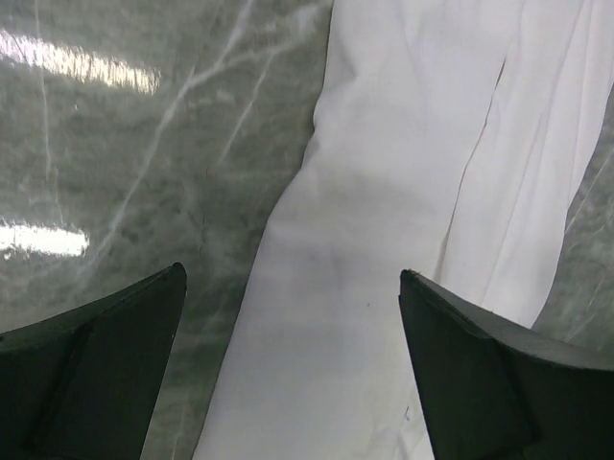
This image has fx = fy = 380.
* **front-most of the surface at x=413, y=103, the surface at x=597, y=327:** the surface at x=413, y=103
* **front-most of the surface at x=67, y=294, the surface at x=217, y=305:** the surface at x=67, y=294
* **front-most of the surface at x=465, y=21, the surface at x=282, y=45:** the surface at x=282, y=45
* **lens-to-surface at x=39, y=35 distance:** 14.7 centimetres
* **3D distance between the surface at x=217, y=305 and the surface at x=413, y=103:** 15.7 centimetres
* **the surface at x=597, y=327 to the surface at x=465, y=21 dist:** 29.7 centimetres
